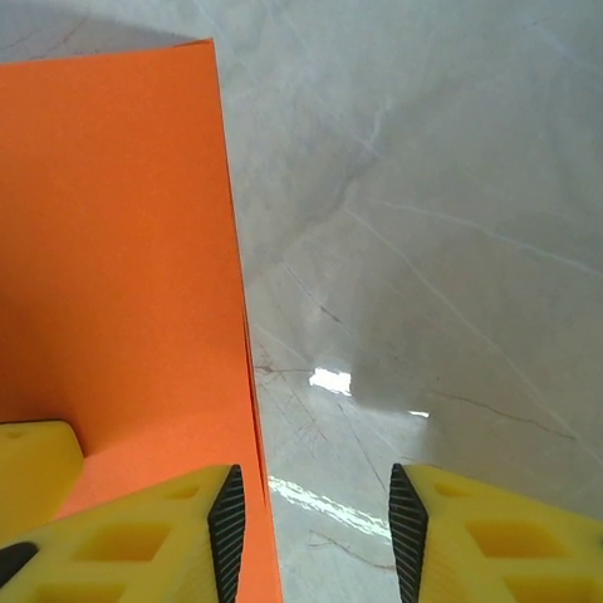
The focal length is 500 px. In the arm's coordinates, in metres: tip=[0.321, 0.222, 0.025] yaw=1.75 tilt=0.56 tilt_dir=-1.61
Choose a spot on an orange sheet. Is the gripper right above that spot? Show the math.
Orange sheet: pixel (72, 175)
Where the gripper would land: (354, 445)
Error right in the picture ≈ -0.068 m
Error up in the picture ≈ 0.055 m
Picture right, in the arm's axes = (cos(yaw), sin(yaw)) = (cos(1.75), sin(1.75)) = (-0.178, 0.984)
Picture up, in the arm's axes = (-sin(yaw), cos(yaw)) = (-0.984, -0.178)
Move = error right × picture right + error up × picture up = -0.068 × (-0.178, 0.984) + 0.055 × (-0.984, -0.178) = (-0.042, -0.077) m
Target = tip + move = (0.321, 0.222) + (-0.042, -0.077) = (0.279, 0.145) m
Distance to move = √((-0.042)² + (-0.077)²) = 0.088 m
Lined up (within 0.02 m)? 0.088 ≥ 0.02, so no
